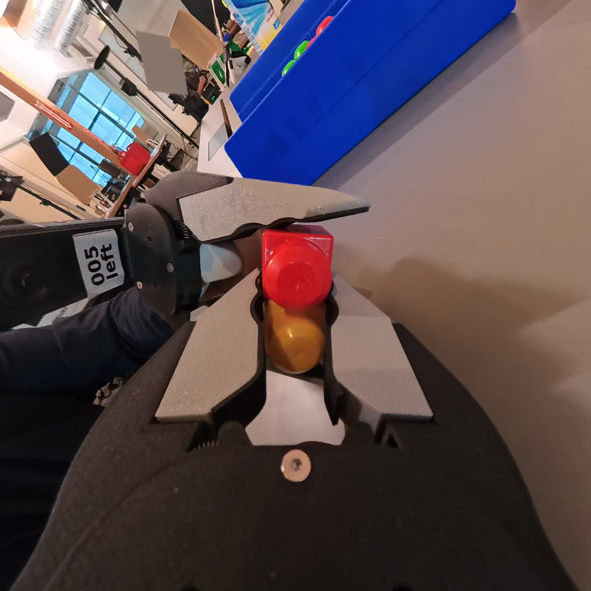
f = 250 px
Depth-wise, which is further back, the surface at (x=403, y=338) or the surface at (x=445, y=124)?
The surface at (x=445, y=124) lies farther out.
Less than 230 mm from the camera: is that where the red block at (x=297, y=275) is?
Yes
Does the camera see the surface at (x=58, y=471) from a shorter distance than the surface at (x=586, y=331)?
No
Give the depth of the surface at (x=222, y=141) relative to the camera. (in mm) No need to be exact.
It's 787 mm away.
